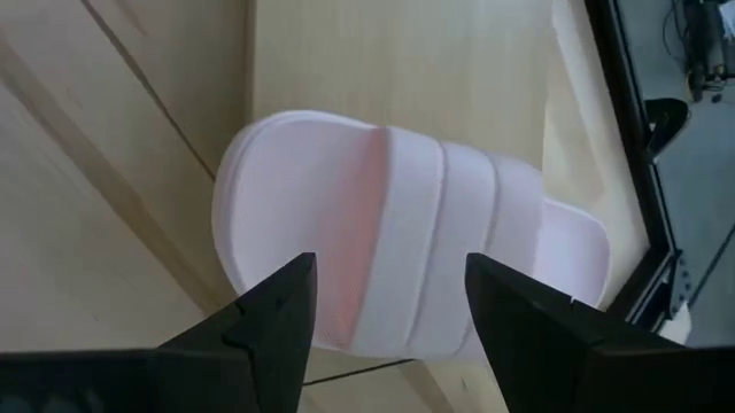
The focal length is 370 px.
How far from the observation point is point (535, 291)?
8.1cm

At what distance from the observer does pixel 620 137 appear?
392mm

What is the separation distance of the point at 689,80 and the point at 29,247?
3.258m

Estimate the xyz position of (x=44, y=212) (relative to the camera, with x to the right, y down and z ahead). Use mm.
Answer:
(-137, 4, 159)

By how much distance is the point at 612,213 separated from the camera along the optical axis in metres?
0.390

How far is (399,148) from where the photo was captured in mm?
135

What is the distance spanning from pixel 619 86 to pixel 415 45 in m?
0.284

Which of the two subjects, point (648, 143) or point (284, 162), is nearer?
point (284, 162)

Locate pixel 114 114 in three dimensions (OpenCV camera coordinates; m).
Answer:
(-0.114, -0.041, 0.169)

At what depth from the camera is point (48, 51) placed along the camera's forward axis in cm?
15.6

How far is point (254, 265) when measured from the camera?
125 millimetres

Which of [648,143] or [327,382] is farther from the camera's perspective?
[648,143]

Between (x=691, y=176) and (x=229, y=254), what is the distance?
125.63 inches

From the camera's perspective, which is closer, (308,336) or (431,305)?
(308,336)

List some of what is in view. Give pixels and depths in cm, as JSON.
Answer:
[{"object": "slide", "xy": [402, 242], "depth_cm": 13.6}]

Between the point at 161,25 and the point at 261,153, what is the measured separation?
10.6cm

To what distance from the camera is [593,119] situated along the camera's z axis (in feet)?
1.186

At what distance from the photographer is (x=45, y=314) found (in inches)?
6.34
